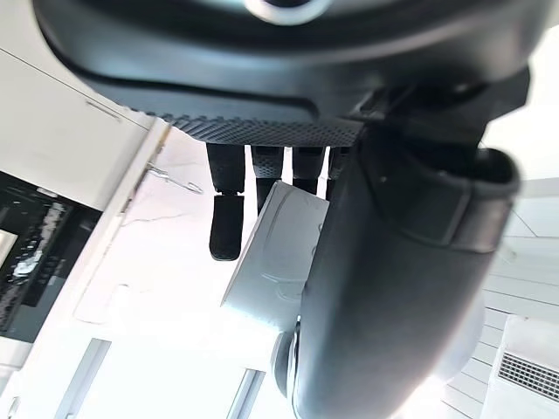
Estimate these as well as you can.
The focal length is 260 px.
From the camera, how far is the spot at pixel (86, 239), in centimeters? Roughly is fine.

The spot at pixel (86, 239) sits about 106cm away.

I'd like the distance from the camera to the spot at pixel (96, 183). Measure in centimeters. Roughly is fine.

I'd estimate 107cm.

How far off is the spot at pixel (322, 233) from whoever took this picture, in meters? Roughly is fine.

Depth: 0.07m.

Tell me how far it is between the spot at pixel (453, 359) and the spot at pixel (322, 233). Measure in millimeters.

89mm or so.

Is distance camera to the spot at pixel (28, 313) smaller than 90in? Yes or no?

Yes.

